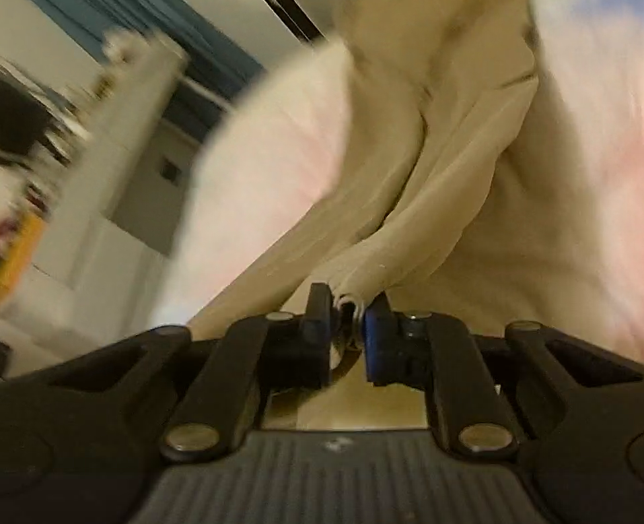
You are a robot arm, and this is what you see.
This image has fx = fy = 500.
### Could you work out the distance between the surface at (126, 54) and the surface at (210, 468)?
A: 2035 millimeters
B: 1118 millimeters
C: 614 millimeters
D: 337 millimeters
A: 2035 millimeters

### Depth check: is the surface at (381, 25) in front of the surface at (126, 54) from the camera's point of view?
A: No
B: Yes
B: Yes

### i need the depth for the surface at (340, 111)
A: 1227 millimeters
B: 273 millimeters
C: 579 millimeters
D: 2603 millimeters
C: 579 millimeters

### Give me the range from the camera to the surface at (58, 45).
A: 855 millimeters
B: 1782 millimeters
B: 1782 millimeters

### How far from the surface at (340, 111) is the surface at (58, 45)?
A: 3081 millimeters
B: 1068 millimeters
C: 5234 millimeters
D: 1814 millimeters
D: 1814 millimeters

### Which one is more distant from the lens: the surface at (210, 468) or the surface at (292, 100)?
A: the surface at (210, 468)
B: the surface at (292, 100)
B: the surface at (292, 100)

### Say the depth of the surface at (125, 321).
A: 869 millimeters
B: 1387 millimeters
B: 1387 millimeters

